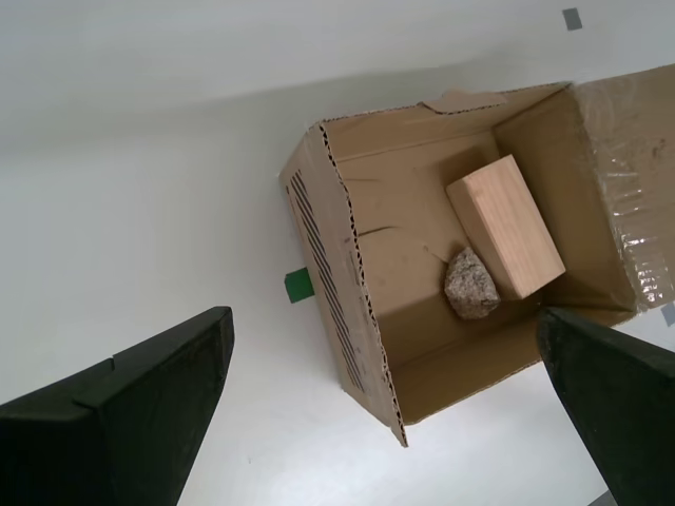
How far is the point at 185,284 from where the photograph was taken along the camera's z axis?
33.2cm

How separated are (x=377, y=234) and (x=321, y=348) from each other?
0.114 metres

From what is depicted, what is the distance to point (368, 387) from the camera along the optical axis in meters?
0.276

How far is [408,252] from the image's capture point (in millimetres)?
389

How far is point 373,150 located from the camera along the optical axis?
14.89 inches

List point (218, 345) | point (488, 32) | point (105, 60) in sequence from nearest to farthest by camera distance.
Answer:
1. point (218, 345)
2. point (105, 60)
3. point (488, 32)

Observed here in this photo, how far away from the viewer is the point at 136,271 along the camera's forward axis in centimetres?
32.2

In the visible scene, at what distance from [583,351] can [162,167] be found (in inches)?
12.95

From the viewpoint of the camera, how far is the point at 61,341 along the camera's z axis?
0.990ft

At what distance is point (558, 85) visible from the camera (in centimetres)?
33.2

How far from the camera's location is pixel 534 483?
42.4 centimetres

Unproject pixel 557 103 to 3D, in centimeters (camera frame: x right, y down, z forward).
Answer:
(18.1, -13.2, 34.9)

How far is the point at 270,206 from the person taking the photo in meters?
0.358

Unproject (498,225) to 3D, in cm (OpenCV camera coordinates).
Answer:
(14.0, -3.0, 37.6)

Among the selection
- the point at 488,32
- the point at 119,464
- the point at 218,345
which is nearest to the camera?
the point at 119,464

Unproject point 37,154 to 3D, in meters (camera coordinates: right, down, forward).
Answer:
(-0.228, -0.078, 0.306)

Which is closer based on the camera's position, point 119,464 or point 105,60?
point 119,464

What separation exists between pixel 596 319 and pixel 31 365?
1.465 feet

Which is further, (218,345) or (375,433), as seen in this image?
(375,433)

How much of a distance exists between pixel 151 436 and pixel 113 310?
0.284m

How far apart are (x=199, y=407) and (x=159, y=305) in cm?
26.5

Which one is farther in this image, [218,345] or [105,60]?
[105,60]

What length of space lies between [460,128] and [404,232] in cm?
11.3
